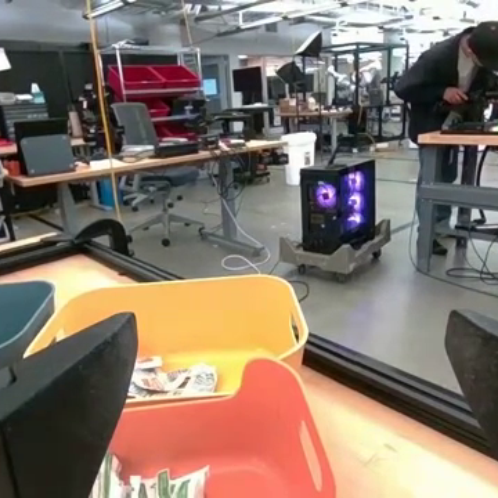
Are my fingertips within 20 cm of the yellow bin at <205, 321>? Answer: No
